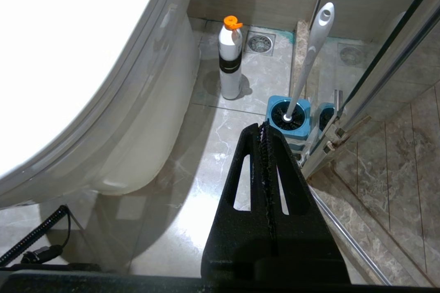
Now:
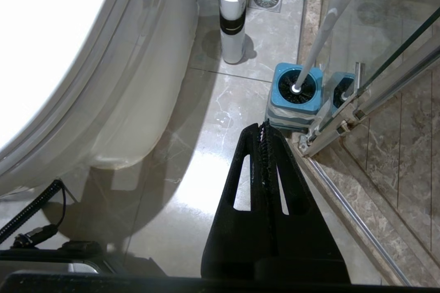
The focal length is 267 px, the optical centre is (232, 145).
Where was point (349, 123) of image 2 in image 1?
[333, 143]
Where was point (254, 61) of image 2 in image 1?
[250, 97]
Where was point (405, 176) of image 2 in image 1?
[395, 199]
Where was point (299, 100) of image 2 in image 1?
[290, 128]
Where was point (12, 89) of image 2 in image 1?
[49, 105]
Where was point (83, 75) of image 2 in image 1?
[107, 96]
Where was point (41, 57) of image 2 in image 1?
[75, 81]
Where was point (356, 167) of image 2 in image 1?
[348, 192]
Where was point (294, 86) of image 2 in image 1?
[285, 115]
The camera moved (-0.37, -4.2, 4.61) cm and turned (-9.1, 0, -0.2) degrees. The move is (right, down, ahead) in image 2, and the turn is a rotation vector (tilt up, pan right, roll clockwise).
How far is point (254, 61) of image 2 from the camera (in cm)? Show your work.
Match in image 1: (250, 97)
Lens distortion: small
Corrected for the turn = (250, 97) rotated by (9.1, 0, 0.2) degrees = (251, 52)
Shift in y = 52 - 61 = -9 px, too small to triangulate
Depth by eye: about 73.0 cm
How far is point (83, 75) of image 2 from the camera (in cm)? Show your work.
Match in image 1: (107, 96)
Lens distortion: small
Corrected for the turn = (107, 96) rotated by (9.1, 0, 0.2) degrees = (102, 50)
Shift in y = 50 - 75 = -25 px
Pixels from centre = 50 - 145 = -95 px
Depth = (focal length * move down - pixels from centre * move ahead) / shift = (267 * (-4.2) - (-95) * 4.61) / (-25) = (-1121.4 - (-437.95)) / (-25) = -683.45 / (-25) = 27.3 cm
